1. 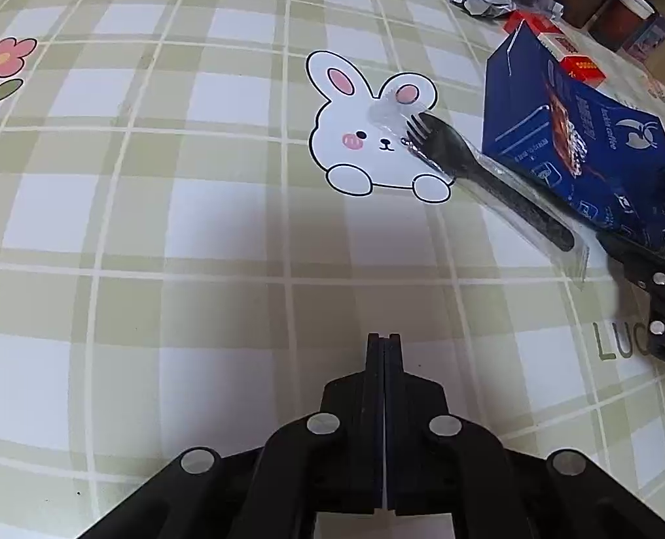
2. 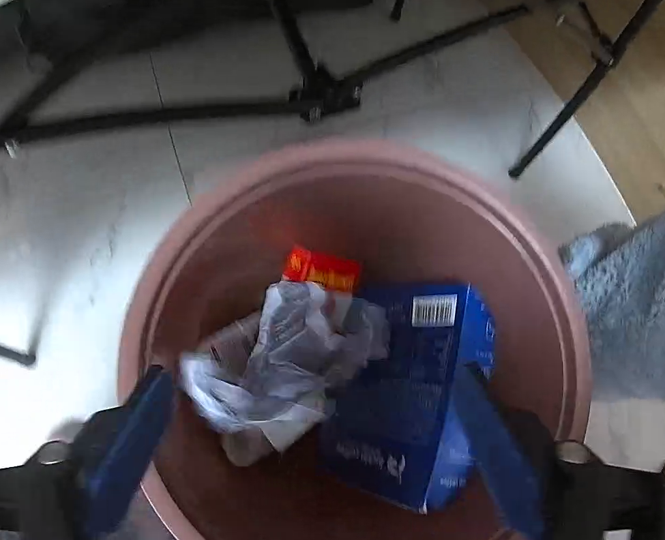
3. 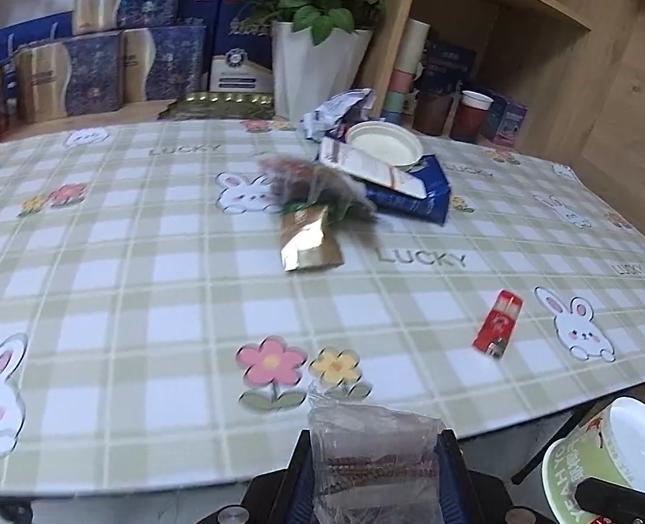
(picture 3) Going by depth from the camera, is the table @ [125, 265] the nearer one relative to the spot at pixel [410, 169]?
Yes.

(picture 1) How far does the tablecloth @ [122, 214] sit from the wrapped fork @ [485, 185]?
15.8 cm.

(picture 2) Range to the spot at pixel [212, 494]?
21.3 cm.

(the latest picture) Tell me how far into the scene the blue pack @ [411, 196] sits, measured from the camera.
39.4 cm.

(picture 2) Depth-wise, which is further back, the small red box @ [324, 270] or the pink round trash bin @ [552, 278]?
The small red box.

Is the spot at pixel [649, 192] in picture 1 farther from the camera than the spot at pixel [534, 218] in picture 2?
No.

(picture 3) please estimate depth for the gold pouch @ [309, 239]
31.1 cm.

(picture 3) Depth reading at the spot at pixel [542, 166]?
74.7 cm.

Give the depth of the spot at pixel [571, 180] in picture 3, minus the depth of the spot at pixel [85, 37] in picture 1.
58.9 cm.

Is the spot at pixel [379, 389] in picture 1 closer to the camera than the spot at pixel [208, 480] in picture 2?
Yes.

